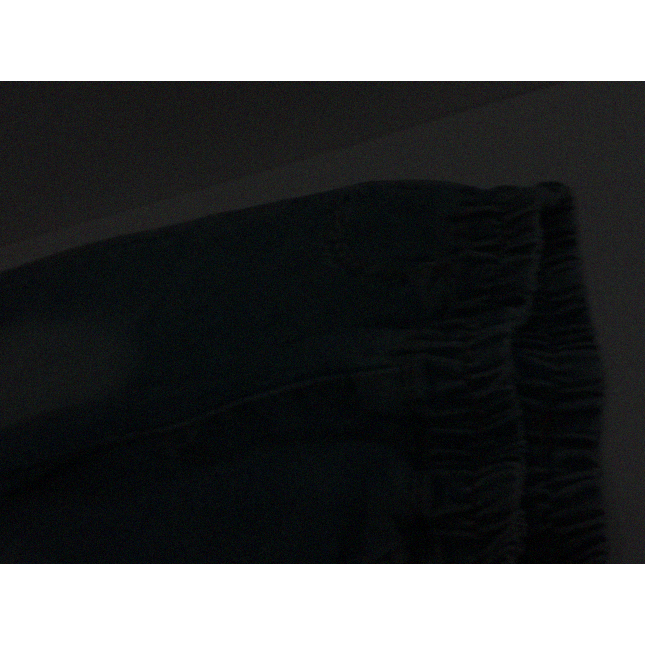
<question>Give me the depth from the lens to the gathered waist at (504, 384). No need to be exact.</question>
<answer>24 cm</answer>
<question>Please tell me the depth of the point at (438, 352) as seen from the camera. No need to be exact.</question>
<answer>25 cm</answer>
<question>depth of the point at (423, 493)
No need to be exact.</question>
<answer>23 cm</answer>
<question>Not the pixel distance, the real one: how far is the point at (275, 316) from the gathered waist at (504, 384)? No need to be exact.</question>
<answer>14 cm</answer>
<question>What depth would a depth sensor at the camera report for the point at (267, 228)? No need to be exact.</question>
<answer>38 cm</answer>
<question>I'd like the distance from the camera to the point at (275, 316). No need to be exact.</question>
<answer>33 cm</answer>
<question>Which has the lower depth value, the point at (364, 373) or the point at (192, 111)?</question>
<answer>The point at (364, 373)</answer>
